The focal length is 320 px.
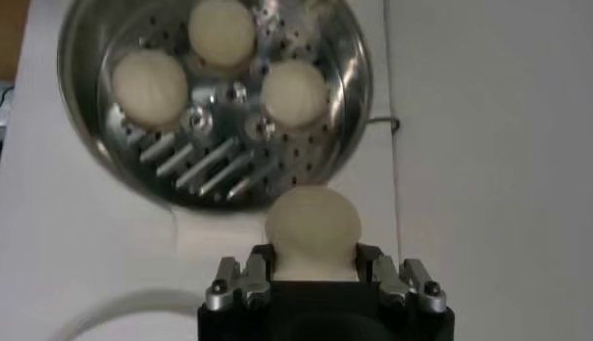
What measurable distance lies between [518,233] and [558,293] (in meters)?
0.125

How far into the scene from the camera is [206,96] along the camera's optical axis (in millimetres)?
377

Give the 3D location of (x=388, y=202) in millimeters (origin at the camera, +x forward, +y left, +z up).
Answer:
(550, -158, -55)

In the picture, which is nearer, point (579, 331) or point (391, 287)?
point (391, 287)

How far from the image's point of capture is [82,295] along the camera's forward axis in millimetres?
433

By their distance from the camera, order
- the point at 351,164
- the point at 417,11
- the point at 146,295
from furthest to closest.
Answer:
the point at 417,11, the point at 351,164, the point at 146,295

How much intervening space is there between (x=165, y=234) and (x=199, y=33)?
0.283 meters

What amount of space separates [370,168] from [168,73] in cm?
35.6

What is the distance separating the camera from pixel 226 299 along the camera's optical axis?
0.144 m

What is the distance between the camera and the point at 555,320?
0.560m

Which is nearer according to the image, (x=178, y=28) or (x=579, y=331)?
(x=178, y=28)

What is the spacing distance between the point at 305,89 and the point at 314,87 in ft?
0.036

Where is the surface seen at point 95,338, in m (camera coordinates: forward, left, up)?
(0.413, 0.261, -0.218)

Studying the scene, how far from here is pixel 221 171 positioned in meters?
0.364

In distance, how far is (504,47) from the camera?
672 mm

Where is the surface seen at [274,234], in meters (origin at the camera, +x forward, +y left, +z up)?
(0.220, 0.015, -0.044)

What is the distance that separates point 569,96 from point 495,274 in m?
0.429

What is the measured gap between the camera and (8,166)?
0.447 m

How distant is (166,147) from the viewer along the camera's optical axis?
1.170 ft

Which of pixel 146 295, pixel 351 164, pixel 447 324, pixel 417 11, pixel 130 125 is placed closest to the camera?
pixel 447 324

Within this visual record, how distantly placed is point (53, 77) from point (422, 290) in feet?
1.882

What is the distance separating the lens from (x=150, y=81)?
1.050 ft

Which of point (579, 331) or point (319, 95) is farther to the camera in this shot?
point (579, 331)
